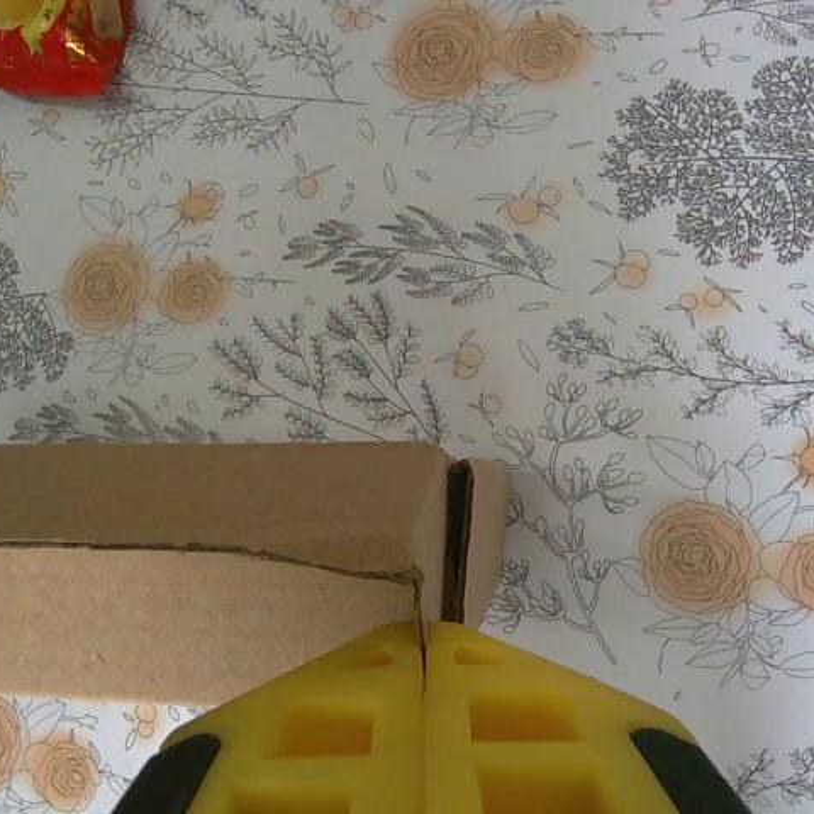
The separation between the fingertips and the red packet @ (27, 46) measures 31.4 centimetres.
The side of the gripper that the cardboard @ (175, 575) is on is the left.
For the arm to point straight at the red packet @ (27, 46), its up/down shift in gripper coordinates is 9.3 centimetres up.
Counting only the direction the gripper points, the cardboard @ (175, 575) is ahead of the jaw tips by 1.4 centimetres.
